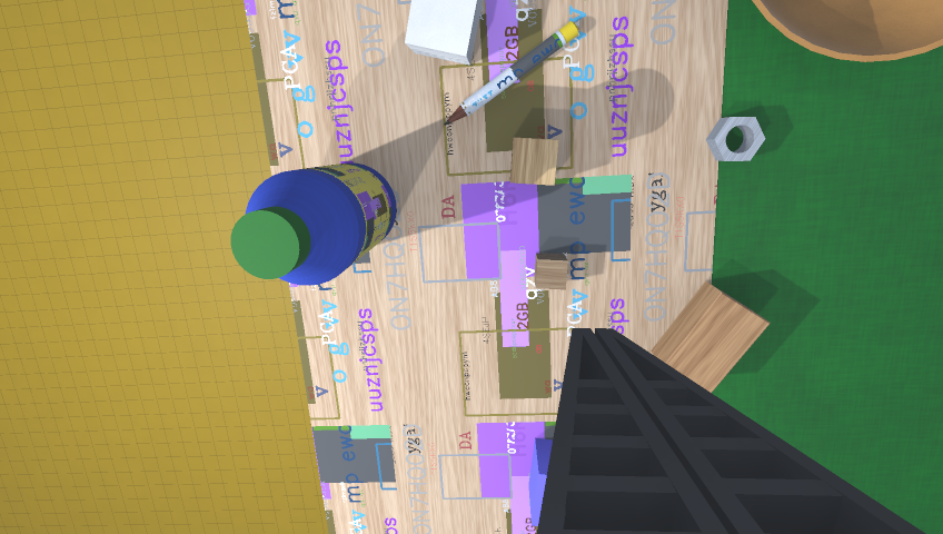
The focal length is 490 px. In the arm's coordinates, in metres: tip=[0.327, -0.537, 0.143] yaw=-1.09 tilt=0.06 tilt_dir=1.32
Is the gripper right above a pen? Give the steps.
Pen: at (515, 71)
Spot straight below the gripper: (532, 212)
Offset right in the picture ≈ -0.014 m
Offset up in the picture ≈ 0.087 m
Picture right, in the arm's axes = (cos(yaw), sin(yaw)) = (cos(-1.09), sin(-1.09)) = (0.462, -0.887)
Picture up, in the arm's axes = (-sin(yaw), cos(yaw)) = (0.887, 0.462)
Move = offset right * picture right + offset up * picture up = -0.014 * (0.462, -0.887) + 0.087 * (0.887, 0.462) = (0.071, 0.053) m
Target = tip + move = (0.327, -0.537) + (0.071, 0.053) = (0.398, -0.484) m
Distance to move = sqrt(0.071^2 + 0.053^2) = 0.089 m
Lined up (within 0.02 m)? 0.089 >= 0.02, so no
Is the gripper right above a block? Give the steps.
Block: at (534, 160)
Spot straight below the gripper: (532, 212)
Offset right in the picture ≈ -0.002 m
Offset up in the picture ≈ 0.035 m
Picture right, in the arm's axes = (cos(yaw), sin(yaw)) = (cos(-1.09), sin(-1.09)) = (0.462, -0.887)
Picture up, in the arm's axes = (-sin(yaw), cos(yaw)) = (0.887, 0.462)
Move = offset right * picture right + offset up * picture up = -0.002 * (0.462, -0.887) + 0.035 * (0.887, 0.462) = (0.030, 0.018) m
Target = tip + move = (0.327, -0.537) + (0.030, 0.018) = (0.357, -0.519) m
Distance to move = sqrt(0.030^2 + 0.018^2) = 0.035 m
Lined up (within 0.02 m)? 0.035 >= 0.02, so no
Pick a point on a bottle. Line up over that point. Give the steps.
Bottle: at (314, 223)
Spot straight below the gripper: (532, 212)
Offset right in the picture ≈ -0.106 m
Offset up in the picture ≈ 0.009 m (as if seen from straight overhead; perspective puts the point's pixel below the landing spot)
Picture right, in the arm's axes = (cos(yaw), sin(yaw)) = (cos(-1.09), sin(-1.09)) = (0.462, -0.887)
Picture up, in the arm's axes = (-sin(yaw), cos(yaw)) = (0.887, 0.462)
Move = offset right * picture right + offset up * picture up = -0.106 * (0.462, -0.887) + 0.009 * (0.887, 0.462) = (-0.041, 0.098) m
Target = tip + move = (0.327, -0.537) + (-0.041, 0.098) = (0.286, -0.439) m
Distance to move = sqrt((-0.041)^2 + 0.098^2) = 0.106 m
Already lined up (within 0.02 m)? 0.106 >= 0.02, so no
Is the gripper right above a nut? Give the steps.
Nut: at (748, 140)
Spot straight below the gripper: (532, 212)
Offset right in the picture ≈ 0.129 m
Offset up in the picture ≈ 0.048 m
Picture right, in the arm's axes = (cos(yaw), sin(yaw)) = (cos(-1.09), sin(-1.09)) = (0.462, -0.887)
Picture up, in the arm's axes = (-sin(yaw), cos(yaw)) = (0.887, 0.462)
Move = offset right * picture right + offset up * picture up = 0.129 * (0.462, -0.887) + 0.048 * (0.887, 0.462) = (0.102, -0.092) m
Target = tip + move = (0.327, -0.537) + (0.102, -0.092) = (0.429, -0.629) m
Distance to move = sqrt(0.102^2 + (-0.092)^2) = 0.137 m
Lined up (within 0.02 m)? 0.137 >= 0.02, so no
